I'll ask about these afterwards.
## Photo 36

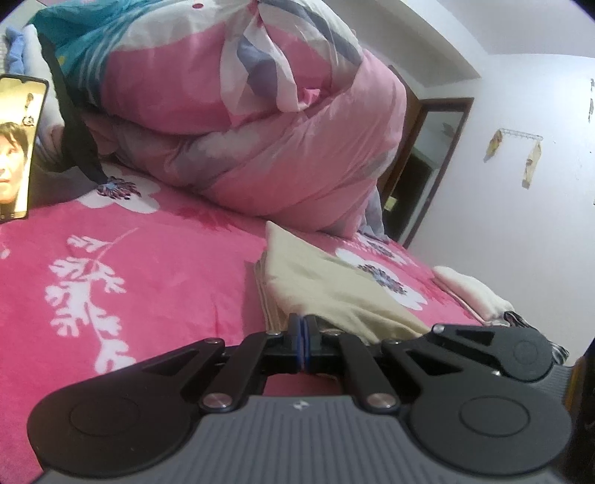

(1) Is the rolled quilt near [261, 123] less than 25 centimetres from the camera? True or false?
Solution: False
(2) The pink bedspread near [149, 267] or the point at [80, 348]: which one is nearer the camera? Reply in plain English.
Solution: the point at [80, 348]
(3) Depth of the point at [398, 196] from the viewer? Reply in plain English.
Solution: I'd say 324.4 centimetres.
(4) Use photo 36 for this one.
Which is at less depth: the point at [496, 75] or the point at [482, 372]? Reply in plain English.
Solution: Pretty sure it's the point at [482, 372].
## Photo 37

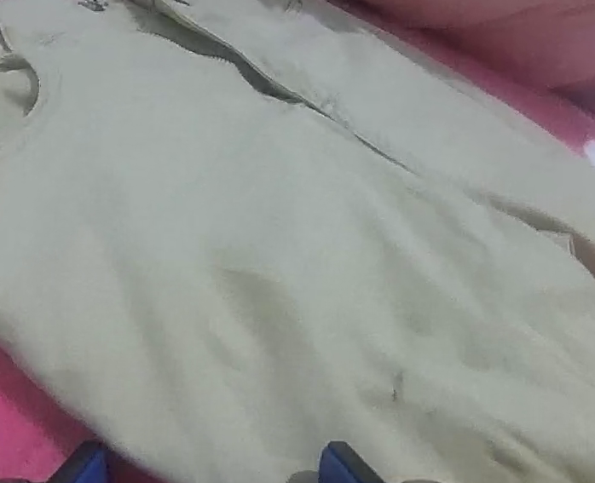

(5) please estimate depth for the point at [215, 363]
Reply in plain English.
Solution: 17.5 centimetres or so.
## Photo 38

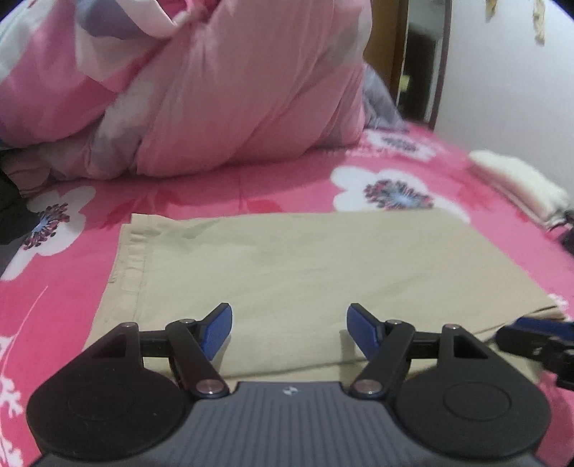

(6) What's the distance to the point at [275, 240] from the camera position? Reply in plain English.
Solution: Looks like 25.3 centimetres.
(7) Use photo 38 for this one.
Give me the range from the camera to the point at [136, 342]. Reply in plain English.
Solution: 7.7 centimetres, roughly.
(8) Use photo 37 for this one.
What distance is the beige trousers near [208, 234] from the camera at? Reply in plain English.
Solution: 21.3 centimetres or so.
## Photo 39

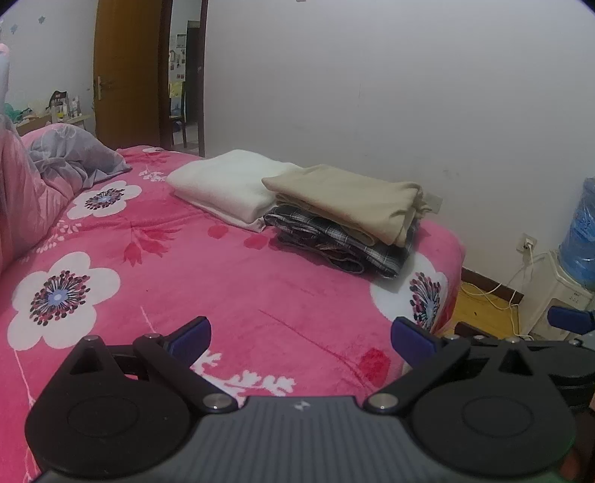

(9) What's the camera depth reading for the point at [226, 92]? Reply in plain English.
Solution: Depth: 156.8 centimetres.
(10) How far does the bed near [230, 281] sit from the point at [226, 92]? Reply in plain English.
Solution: I get 158.4 centimetres.
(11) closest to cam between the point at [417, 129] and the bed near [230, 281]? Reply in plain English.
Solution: Closer: the bed near [230, 281]
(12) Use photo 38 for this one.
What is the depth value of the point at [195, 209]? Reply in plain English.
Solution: About 34.5 centimetres.
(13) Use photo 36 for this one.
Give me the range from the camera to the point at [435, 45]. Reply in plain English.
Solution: Its depth is about 194.9 centimetres.
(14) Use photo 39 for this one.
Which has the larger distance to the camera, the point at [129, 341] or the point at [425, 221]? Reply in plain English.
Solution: The point at [425, 221], it's more distant.
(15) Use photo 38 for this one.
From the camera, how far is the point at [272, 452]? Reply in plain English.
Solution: That's 4.0 centimetres.
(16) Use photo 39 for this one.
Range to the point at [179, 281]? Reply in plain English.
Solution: I'd say 40.5 centimetres.
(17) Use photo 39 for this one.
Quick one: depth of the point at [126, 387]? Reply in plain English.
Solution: About 5.6 centimetres.
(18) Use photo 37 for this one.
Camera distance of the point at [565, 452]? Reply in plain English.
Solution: About 19.9 centimetres from the camera.
